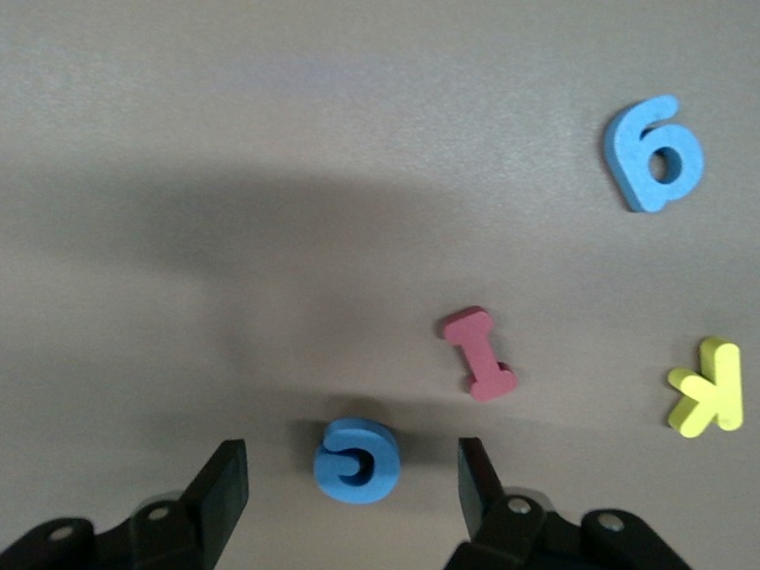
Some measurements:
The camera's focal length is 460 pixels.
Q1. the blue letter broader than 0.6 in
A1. yes

